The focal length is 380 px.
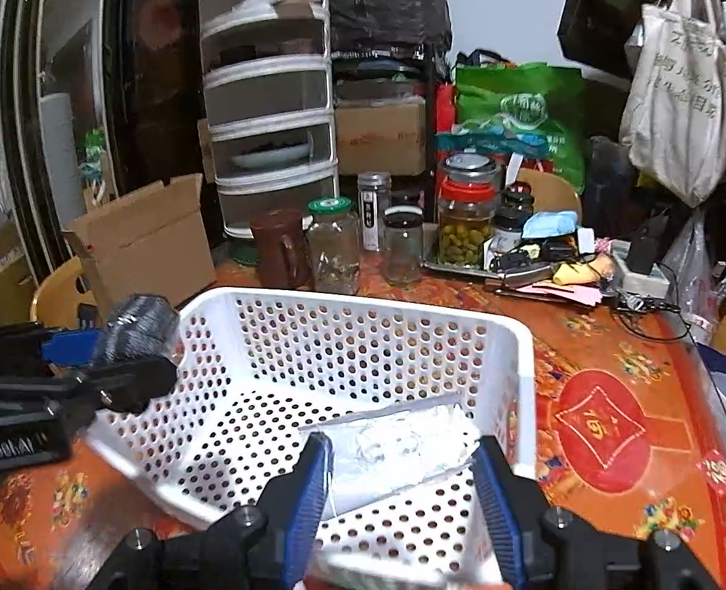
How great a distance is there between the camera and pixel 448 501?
26.5cm

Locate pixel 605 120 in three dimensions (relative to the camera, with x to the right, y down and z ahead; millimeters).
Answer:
(722, -575, 908)

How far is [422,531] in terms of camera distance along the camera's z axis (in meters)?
0.244

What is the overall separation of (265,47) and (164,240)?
0.390m

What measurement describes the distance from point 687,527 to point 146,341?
0.432 metres

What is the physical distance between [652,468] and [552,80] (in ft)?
3.127

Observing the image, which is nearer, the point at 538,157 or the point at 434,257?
the point at 434,257

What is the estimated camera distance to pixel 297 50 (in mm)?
558

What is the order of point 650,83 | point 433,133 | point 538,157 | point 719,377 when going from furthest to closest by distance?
point 433,133
point 538,157
point 650,83
point 719,377

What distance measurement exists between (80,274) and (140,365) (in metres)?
0.690

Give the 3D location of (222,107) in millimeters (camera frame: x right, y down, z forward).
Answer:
(-250, -332, 571)

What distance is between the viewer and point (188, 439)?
1.075 ft

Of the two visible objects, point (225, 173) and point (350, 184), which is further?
point (350, 184)

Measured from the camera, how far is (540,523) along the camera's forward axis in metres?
0.065

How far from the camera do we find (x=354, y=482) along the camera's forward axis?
0.114 m

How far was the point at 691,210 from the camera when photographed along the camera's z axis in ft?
1.896

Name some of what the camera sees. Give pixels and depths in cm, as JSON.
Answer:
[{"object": "basket", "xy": [505, 347], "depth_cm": 28.1}, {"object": "red flowery tablecloth", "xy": [621, 415], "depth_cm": 32.3}]

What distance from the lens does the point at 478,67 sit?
909 millimetres
